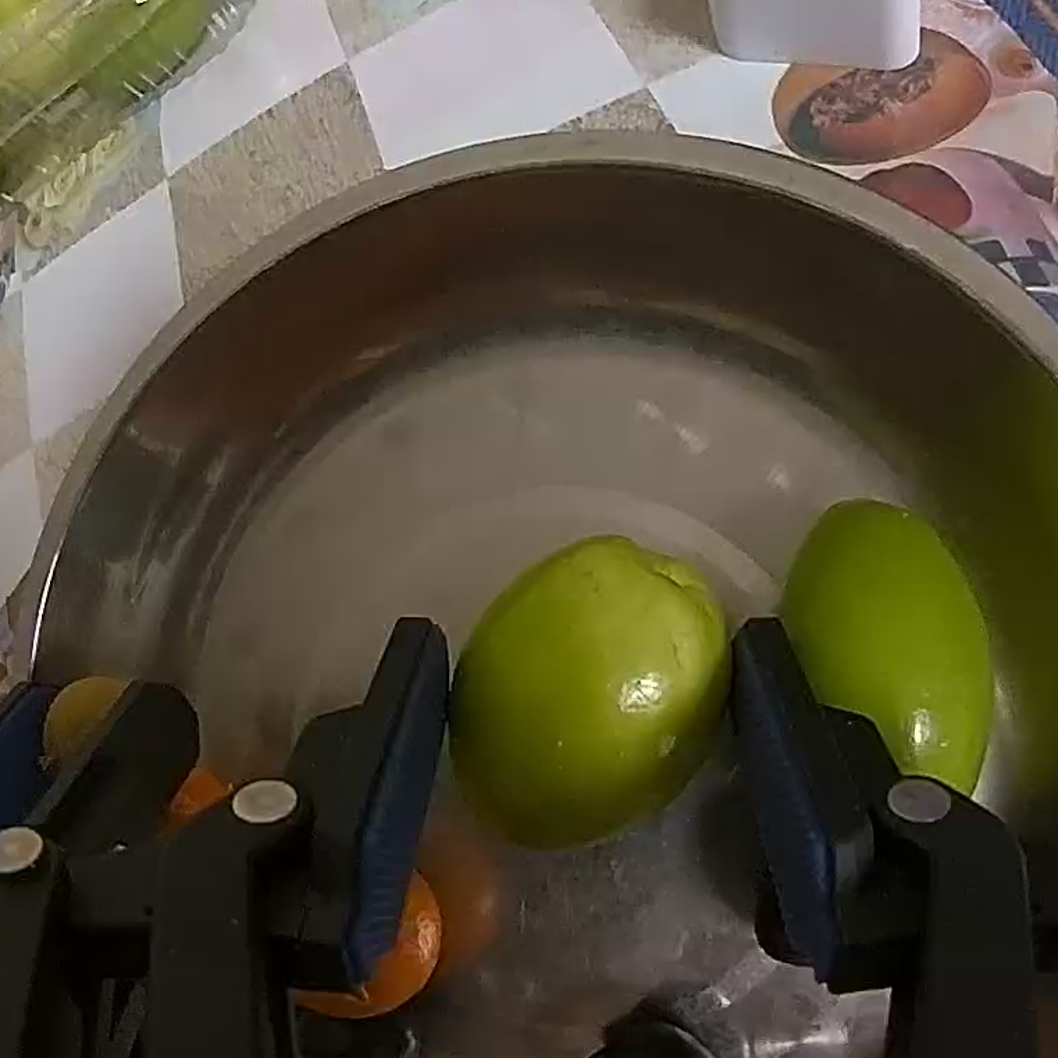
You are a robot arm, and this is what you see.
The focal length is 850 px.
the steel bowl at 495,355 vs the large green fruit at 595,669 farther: steel bowl
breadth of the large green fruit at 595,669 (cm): 3.7
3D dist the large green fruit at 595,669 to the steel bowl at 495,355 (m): 0.087
